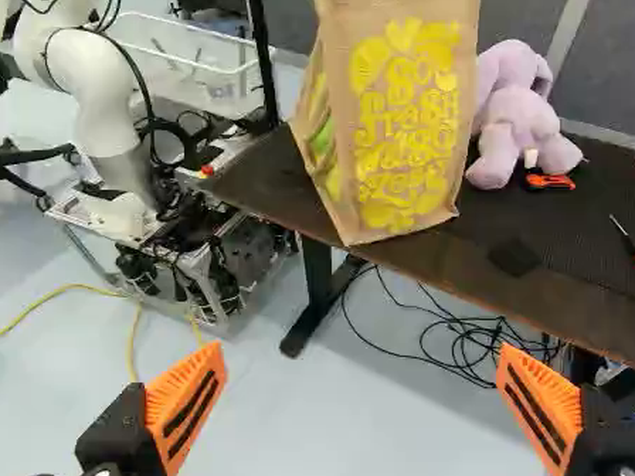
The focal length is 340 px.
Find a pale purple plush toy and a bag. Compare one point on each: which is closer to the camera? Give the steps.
Pale purple plush toy: at (516, 121), depth ~ 63.5 cm
Bag: at (381, 123), depth ~ 44.8 cm
Compare the depths: 44.8 < 63.5
Answer: bag
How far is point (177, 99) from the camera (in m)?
0.90
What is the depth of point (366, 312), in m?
1.26
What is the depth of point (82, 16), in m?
0.62
